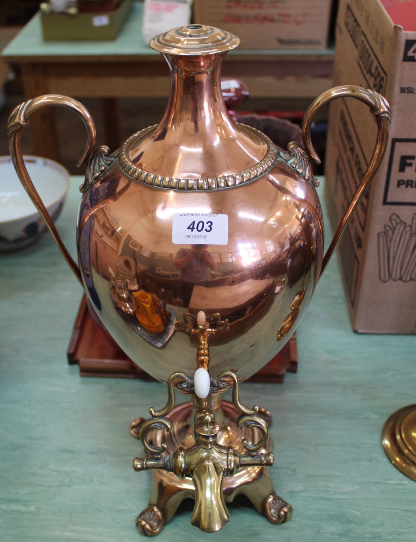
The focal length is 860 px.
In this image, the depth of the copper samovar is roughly 0.723 m.
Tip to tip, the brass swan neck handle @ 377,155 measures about 0.177 m.
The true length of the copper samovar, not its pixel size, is 0.444 m.
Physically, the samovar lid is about 0.076 m in length.
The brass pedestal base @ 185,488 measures 0.147 m across.
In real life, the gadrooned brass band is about 0.131 m long.
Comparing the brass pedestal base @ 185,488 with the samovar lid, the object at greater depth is the brass pedestal base.
